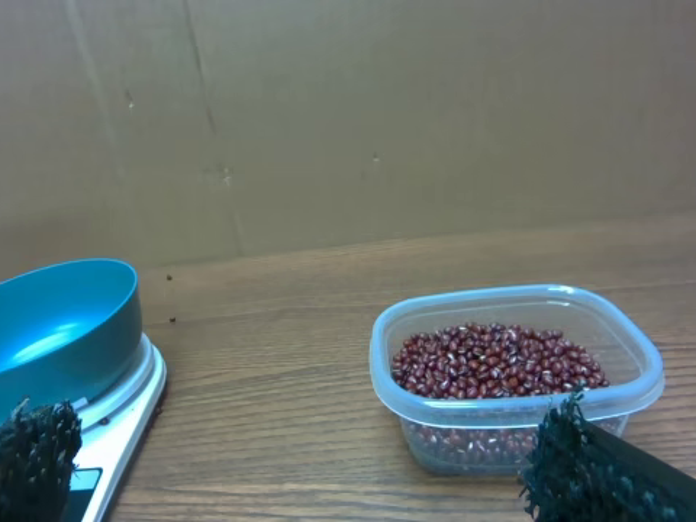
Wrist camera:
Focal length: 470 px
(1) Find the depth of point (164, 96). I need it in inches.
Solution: 21.9in.
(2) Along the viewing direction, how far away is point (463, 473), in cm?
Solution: 29.2cm.
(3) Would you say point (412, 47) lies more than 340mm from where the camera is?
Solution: Yep.
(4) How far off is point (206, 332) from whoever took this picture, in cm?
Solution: 47.9cm.
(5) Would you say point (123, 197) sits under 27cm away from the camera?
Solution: Nope.
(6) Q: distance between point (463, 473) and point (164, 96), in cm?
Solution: 51.4cm.
